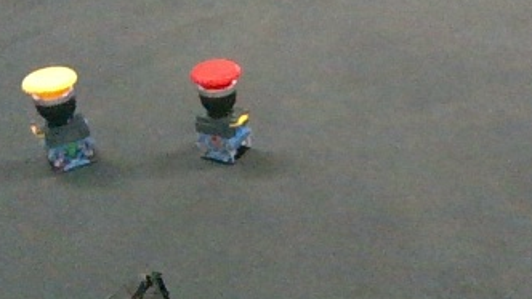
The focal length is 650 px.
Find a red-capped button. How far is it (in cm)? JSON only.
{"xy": [213, 74], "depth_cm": 49.9}
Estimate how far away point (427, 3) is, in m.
0.898
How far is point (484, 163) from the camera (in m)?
0.543
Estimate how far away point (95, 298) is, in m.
0.400
